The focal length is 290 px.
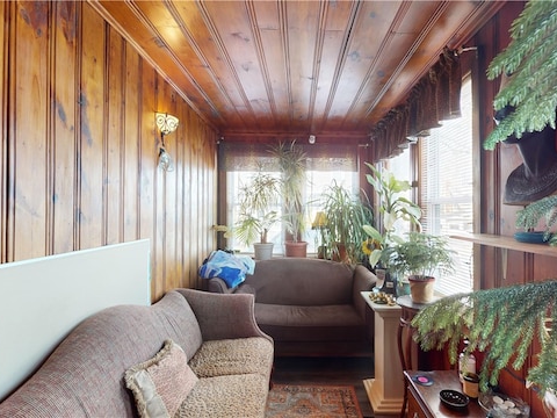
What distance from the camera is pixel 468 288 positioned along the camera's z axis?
1821 mm

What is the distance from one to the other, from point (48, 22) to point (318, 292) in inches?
119

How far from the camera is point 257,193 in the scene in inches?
152

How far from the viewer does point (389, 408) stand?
205 cm

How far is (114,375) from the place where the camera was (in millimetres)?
1389

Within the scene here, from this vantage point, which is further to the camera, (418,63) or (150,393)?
(418,63)

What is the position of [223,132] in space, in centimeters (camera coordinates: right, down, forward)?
(-75, -106, 414)

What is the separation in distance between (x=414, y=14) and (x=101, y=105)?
1.85 meters

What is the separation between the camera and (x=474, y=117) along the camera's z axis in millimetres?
1584

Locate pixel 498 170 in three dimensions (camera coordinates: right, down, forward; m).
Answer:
(1.16, -0.21, 1.44)

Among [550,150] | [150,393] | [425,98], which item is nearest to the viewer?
[550,150]

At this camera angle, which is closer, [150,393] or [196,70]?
[150,393]

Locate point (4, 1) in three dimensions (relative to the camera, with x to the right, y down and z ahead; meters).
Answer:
(-1.05, -0.80, 1.21)

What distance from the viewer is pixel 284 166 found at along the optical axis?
153 inches

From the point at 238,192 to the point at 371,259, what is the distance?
228 centimetres

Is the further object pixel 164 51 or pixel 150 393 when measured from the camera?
pixel 164 51

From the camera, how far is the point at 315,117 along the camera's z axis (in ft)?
11.4

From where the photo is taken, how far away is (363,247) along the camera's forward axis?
310 centimetres

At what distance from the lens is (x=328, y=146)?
4079 millimetres

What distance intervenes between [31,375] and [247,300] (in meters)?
1.40

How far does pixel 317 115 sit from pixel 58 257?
2794mm

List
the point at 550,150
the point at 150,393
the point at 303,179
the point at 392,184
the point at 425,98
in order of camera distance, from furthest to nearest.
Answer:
the point at 303,179 → the point at 392,184 → the point at 425,98 → the point at 150,393 → the point at 550,150

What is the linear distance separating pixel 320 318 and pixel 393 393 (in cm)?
94
